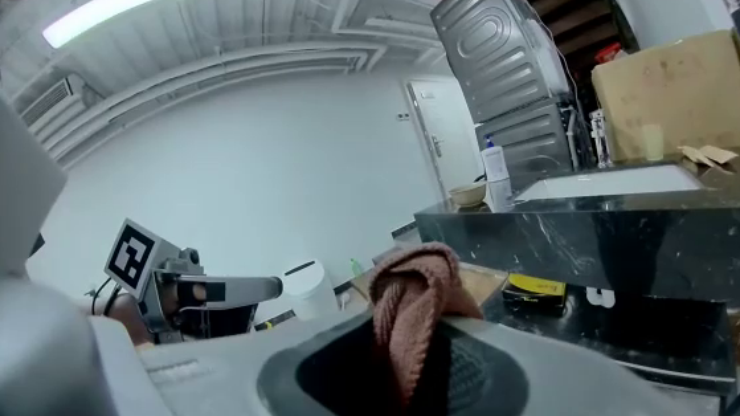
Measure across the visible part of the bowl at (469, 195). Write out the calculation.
True size: about 9.4 cm
Edge pixels: (452, 200), (485, 191)
Apparent size = sqrt((485 - 452)^2 + (200 - 191)^2) = 34 px
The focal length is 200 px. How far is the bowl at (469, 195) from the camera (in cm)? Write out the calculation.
Depth = focal length * true size / apparent size = 200 * 9.4 / 34 = 55.3 cm
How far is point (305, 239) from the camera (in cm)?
200.6
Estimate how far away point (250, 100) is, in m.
1.745
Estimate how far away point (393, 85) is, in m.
2.612
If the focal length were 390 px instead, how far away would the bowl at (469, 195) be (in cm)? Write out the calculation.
Depth = focal length * true size / apparent size = 390 * 9.4 / 34 = 107.8 cm
